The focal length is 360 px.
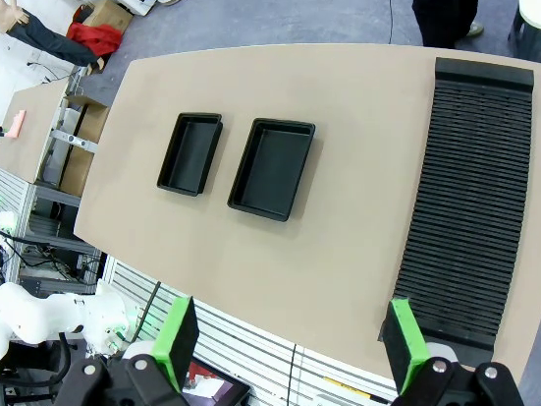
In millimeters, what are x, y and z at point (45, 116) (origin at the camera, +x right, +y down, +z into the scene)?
(-1283, -493, 1672)

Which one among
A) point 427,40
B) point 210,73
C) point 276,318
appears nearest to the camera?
point 276,318

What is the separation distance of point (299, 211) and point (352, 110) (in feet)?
0.713

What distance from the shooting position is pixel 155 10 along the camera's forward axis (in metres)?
2.665

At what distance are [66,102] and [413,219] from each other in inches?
103.52

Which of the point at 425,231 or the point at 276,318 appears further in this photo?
the point at 276,318

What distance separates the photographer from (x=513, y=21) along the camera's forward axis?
128.5 cm

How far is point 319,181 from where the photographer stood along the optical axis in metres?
0.641

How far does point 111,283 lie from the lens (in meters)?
1.047

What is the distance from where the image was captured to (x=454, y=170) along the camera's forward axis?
1.655 ft

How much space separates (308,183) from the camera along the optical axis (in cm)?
65.0

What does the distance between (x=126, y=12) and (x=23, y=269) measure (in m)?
2.365

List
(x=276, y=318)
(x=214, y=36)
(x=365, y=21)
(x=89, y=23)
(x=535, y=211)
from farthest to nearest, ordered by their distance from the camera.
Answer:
(x=89, y=23) > (x=214, y=36) > (x=365, y=21) > (x=276, y=318) > (x=535, y=211)

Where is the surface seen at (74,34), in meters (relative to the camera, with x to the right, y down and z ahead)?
(-1.830, -1.552, 2.633)

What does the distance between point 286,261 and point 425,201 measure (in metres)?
0.271

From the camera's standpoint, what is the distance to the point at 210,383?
2.483 feet

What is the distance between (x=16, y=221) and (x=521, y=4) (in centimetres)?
225.6

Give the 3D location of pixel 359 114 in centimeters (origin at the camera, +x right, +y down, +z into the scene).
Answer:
(16.6, -16.6, 62.9)

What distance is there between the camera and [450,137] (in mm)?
517

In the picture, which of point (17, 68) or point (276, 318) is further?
point (17, 68)

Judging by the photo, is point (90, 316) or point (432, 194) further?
point (90, 316)

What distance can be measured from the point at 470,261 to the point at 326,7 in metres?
1.795

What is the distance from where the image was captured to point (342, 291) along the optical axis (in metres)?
0.576
